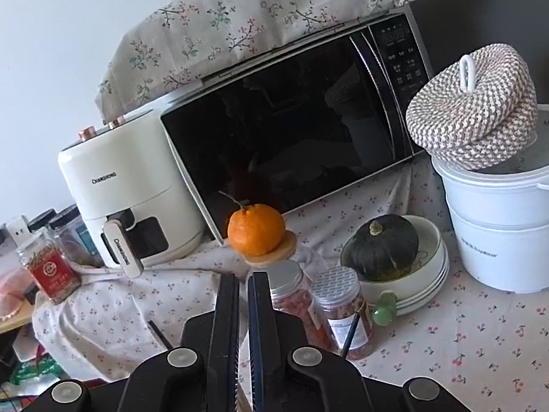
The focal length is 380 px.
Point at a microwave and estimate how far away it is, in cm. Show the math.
Location: (301, 121)
Edges: (278, 50), (338, 190)
Span in pixels = sqrt((338 - 278)**2 + (190 - 50)**2) = 152 px
True span ~ 25.4 cm
Distance from the camera = focal length * true span / span in pixels = 380 * 25.4 / 152 = 63.5 cm
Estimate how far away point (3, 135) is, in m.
0.89
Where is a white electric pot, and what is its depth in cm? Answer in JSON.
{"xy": [527, 220], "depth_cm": 32.4}
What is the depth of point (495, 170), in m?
0.35
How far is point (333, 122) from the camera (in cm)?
59.4
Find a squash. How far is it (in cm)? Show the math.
Location: (258, 228)
Edges: (227, 230), (285, 230)
Span in pixels = 285 - 227 = 58 px
True span ~ 8.1 cm
Distance from the camera = focal length * true span / span in pixels = 380 * 8.1 / 58 = 53.1 cm
